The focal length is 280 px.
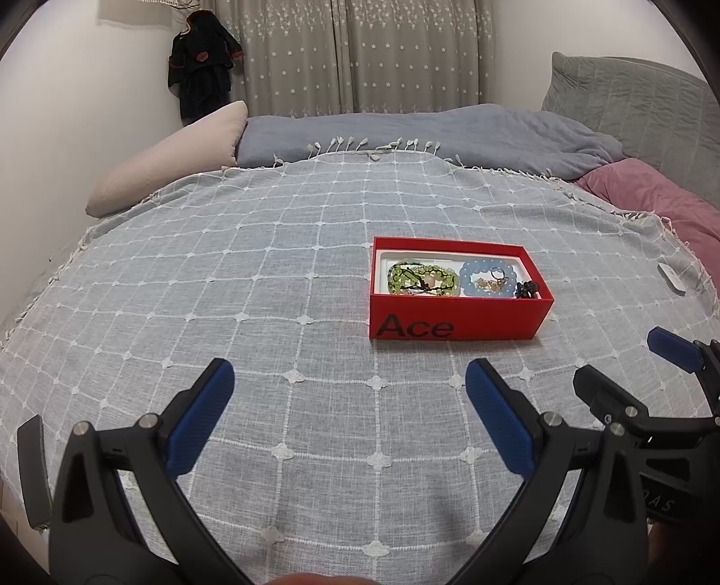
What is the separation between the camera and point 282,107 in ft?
6.262

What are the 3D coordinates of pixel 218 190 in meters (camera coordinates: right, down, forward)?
(-0.314, -0.227, 0.593)

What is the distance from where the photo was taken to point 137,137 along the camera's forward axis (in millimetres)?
1238

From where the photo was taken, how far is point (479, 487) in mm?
143

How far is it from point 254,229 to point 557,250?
512mm

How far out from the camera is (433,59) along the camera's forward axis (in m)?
1.598

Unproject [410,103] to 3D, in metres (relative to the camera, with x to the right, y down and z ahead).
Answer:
(0.507, -1.476, 1.883)

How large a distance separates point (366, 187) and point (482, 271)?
1.213ft

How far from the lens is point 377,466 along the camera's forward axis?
168mm

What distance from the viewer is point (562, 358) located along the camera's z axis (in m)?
0.214

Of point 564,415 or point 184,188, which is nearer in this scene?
point 564,415

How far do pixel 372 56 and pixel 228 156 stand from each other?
1767 mm

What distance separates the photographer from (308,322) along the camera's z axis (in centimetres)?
28.2

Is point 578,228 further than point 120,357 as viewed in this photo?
Yes

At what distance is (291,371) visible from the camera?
0.775 feet

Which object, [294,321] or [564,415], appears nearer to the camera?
[564,415]

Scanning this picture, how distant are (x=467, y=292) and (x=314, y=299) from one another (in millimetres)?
163

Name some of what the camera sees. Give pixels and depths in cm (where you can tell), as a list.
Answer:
- green bead bracelet (423,279)
- small black ornament (528,288): 22.8 cm
- light blue bead bracelet (488,279)
- beige pillow (171,158): 66.4 cm
- blue-grey blanket (428,135): 77.2 cm
